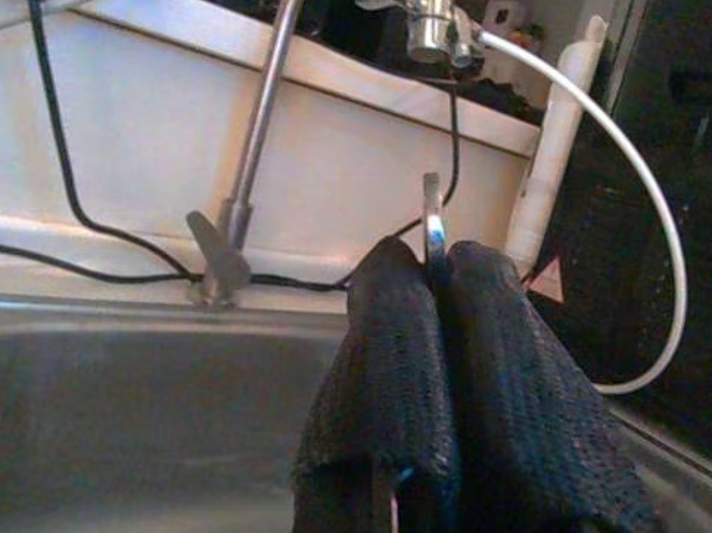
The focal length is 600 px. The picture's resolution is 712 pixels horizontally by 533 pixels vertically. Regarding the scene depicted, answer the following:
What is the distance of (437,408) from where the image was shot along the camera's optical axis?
2.47 inches

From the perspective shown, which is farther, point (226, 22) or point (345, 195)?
point (345, 195)

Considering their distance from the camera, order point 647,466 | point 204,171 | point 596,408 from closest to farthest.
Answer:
point 596,408, point 647,466, point 204,171

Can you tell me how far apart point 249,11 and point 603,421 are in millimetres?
602

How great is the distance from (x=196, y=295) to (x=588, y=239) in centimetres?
36.2

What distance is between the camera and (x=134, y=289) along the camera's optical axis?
0.489 m

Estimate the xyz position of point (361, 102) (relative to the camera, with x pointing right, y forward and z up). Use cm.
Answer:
(0.6, 56.2, 15.8)

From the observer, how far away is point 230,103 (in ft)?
1.683

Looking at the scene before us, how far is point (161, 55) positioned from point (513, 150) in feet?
1.335

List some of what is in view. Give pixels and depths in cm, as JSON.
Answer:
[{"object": "metal utensil handle", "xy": [431, 221], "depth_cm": 9.5}]

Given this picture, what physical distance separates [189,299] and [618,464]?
469mm

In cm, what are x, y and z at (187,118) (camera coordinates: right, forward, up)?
(-14.2, 49.9, 12.5)

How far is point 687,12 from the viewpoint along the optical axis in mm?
493

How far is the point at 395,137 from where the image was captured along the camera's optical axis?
2.016 ft

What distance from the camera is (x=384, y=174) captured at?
0.624 meters

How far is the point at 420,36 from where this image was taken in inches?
12.60

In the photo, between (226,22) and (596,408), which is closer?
(596,408)

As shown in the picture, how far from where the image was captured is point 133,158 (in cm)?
48.8
